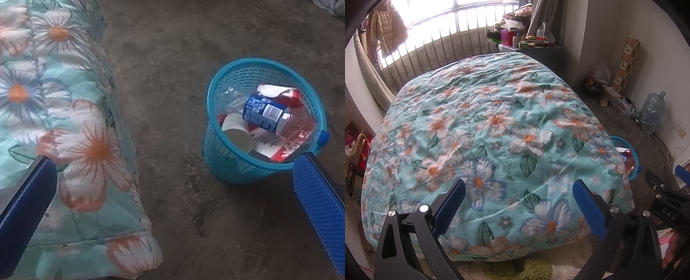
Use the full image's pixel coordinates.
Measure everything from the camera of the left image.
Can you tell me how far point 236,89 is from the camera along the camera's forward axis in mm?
626

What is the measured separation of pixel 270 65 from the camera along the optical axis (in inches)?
23.75

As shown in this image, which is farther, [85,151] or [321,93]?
[321,93]

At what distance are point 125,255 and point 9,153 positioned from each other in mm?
95

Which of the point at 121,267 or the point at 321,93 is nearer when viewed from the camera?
the point at 121,267

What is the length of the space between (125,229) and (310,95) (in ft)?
1.73

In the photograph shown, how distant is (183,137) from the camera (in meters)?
0.74

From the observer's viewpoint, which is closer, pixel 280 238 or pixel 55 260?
pixel 55 260

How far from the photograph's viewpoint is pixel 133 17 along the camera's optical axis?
0.90 m

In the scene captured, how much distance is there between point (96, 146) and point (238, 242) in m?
0.56

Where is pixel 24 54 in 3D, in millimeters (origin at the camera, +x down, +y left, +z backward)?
(-59, 111, -193)

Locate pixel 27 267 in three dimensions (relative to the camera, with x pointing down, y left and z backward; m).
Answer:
(0.082, 0.087, -0.153)

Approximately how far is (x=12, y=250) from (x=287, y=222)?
709 mm

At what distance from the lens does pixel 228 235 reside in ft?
2.14

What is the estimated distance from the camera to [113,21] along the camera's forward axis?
0.87 m

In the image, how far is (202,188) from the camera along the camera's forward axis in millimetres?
692

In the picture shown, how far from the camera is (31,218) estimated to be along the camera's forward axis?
3.66 inches

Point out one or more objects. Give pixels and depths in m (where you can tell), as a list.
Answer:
- blue label [269, 114]: 0.540 m
- blue mesh trash basket [218, 141]
